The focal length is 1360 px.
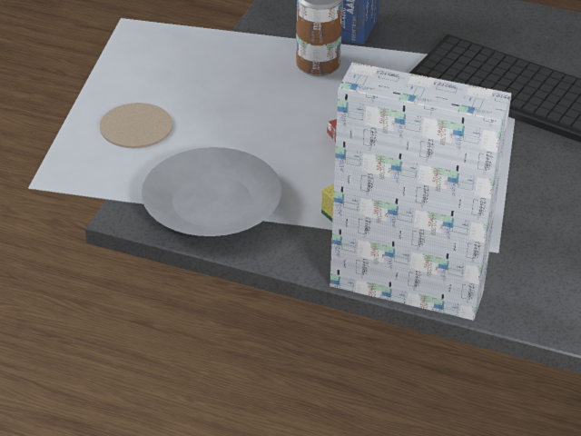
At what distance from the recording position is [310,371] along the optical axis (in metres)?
2.756

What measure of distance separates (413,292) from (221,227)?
0.271 metres

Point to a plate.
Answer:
(211, 192)

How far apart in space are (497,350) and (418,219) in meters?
0.199

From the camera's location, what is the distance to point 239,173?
182.9 cm

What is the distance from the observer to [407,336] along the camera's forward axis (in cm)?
283.3

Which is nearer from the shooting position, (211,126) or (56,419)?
(211,126)

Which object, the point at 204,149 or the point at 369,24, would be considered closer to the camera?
the point at 204,149

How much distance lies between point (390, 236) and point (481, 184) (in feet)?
0.467

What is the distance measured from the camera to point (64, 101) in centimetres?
345.5

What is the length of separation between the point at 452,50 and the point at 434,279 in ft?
1.789

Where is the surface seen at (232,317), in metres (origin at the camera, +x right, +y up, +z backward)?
(-0.121, -0.209, -2.870)

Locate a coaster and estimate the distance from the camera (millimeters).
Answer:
(135,125), 1914 millimeters

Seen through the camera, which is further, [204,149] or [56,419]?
[56,419]

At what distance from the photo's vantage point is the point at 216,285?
2.944m

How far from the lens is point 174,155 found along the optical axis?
1834 millimetres

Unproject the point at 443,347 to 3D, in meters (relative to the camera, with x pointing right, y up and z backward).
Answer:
(0.316, -0.267, -2.810)

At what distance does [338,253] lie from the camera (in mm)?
1636

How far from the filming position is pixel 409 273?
1.619 metres
